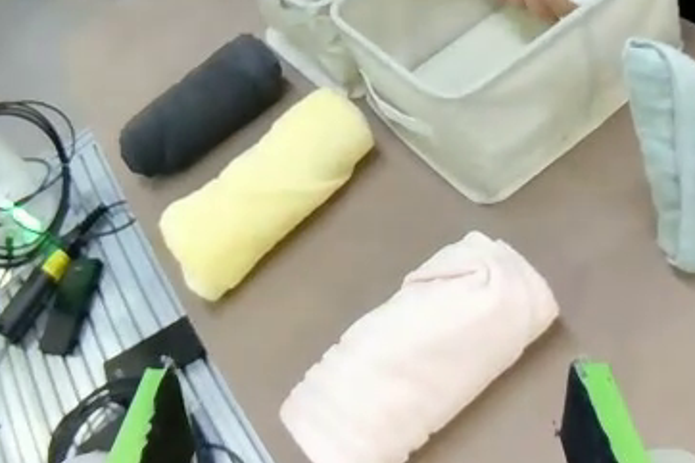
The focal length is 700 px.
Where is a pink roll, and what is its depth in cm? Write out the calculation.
Pixel: (421, 362)
Edge pixels: (311, 461), (523, 258)
Size in pixels = sqrt((523 - 311)**2 + (461 - 258)**2) = 294 px
Actual size ~ 21.4 cm
Depth = focal length * actual size / size in pixels = 700 * 21.4 / 294 = 51.0 cm
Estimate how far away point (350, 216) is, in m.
0.675
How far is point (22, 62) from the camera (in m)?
3.009
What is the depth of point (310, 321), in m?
0.613
